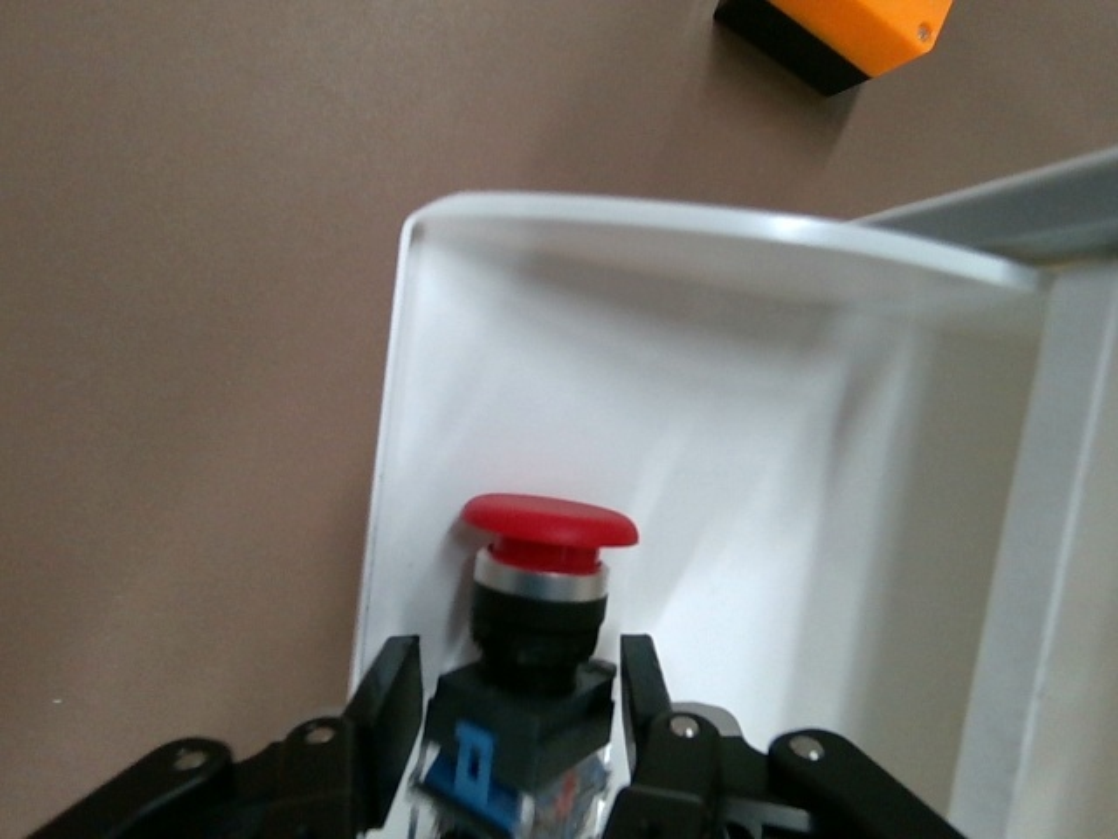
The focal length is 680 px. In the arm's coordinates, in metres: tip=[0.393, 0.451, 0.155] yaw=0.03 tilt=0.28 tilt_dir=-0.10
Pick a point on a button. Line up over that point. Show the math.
Button: pixel (533, 612)
Where the gripper would land: (518, 668)
Error right in the picture ≈ 0.000 m
Error up in the picture ≈ 0.023 m
Picture right, in the arm's axes = (cos(yaw), sin(yaw)) = (cos(0.03), sin(0.03)) = (1.000, 0.030)
Picture up, in the arm's axes = (-sin(yaw), cos(yaw)) = (-0.030, 1.000)
Move = error right · picture right + error up · picture up = 0.000 · (1.000, 0.030) + 0.023 · (-0.030, 1.000) = (-0.001, 0.023) m
Target = tip + move = (0.393, 0.451) + (-0.001, 0.023) = (0.392, 0.474) m
Length of the move = √((-0.001)² + 0.023²) = 0.023 m
Lined up before the move (within 0.02 m)? 0.023 ≥ 0.02, so no
